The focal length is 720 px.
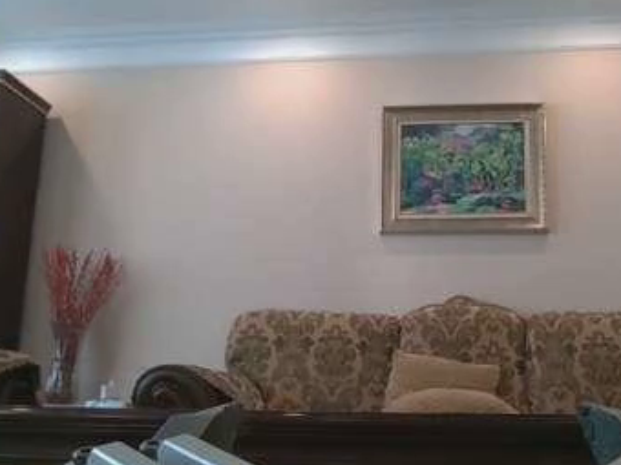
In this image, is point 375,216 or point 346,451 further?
point 375,216

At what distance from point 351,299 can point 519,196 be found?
0.947 metres

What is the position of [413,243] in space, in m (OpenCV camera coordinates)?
(0.499, 0.054, 3.417)

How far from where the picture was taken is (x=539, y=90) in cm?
349.0

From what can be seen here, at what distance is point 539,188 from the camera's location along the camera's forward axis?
3.351 meters

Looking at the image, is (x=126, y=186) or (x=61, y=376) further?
(x=126, y=186)

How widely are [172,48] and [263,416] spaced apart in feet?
10.222

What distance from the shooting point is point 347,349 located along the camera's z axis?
3036 mm

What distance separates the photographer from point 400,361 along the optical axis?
2.933 meters

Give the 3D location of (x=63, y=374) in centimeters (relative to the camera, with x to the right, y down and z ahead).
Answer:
(-113.6, 66.2, 339.1)

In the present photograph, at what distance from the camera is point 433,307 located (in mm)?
3122

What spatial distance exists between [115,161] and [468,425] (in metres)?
3.083

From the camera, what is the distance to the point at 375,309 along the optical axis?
11.046ft

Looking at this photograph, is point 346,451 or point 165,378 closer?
point 346,451

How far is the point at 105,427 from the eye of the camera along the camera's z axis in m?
1.208

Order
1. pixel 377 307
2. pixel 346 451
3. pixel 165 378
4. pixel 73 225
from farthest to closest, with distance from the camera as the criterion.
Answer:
pixel 73 225 → pixel 377 307 → pixel 165 378 → pixel 346 451

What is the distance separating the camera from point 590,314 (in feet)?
9.582

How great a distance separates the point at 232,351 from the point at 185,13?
1.824 meters

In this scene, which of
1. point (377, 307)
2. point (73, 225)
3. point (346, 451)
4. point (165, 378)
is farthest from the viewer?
point (73, 225)

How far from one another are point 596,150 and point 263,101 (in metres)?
1.691

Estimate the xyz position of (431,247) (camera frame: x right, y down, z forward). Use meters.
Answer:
(0.584, 0.072, 3.394)

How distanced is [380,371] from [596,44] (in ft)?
6.488

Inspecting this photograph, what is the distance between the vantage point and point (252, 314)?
3.189 meters
